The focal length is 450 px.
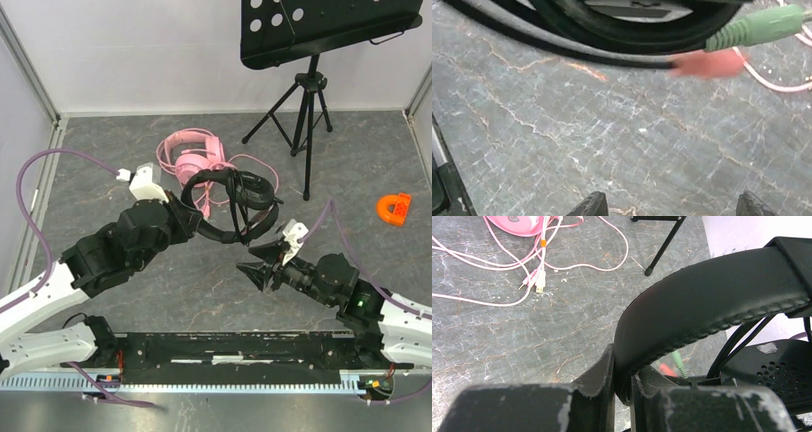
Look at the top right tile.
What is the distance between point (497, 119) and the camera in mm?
466

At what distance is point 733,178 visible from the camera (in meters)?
0.35

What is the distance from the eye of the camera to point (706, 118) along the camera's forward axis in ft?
1.30

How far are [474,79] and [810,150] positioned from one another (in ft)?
1.19

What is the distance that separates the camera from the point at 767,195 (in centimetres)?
33.1

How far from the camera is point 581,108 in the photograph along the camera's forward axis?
0.45 m

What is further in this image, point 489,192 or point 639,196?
point 489,192

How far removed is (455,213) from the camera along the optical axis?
0.40m

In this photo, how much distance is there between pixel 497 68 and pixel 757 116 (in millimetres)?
295

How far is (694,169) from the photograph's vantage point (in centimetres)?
36.3

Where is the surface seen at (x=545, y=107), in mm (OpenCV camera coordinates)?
(-75, 1, 459)

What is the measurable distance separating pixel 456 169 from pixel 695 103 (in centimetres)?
23.5

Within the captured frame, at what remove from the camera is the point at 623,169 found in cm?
38.4

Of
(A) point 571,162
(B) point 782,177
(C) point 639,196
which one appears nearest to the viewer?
(B) point 782,177

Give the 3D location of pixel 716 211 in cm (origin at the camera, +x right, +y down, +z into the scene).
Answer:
(7.4, 8.0, 33.3)

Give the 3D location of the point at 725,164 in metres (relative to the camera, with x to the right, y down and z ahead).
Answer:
(0.086, 0.047, 0.358)

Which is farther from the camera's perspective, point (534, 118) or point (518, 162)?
point (534, 118)

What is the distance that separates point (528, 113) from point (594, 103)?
0.07 meters

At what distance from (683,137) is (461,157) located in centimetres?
21.7

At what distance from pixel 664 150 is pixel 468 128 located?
209 mm

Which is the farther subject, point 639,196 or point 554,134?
point 554,134

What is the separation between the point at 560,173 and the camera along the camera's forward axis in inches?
15.73

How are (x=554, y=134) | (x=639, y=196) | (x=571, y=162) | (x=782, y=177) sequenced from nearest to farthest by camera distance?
1. (x=782, y=177)
2. (x=639, y=196)
3. (x=571, y=162)
4. (x=554, y=134)
